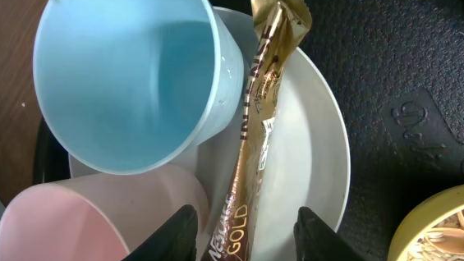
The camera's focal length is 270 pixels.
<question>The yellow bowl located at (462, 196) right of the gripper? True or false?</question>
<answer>true</answer>
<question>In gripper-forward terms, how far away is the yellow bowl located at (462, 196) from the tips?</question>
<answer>3 centimeters</answer>
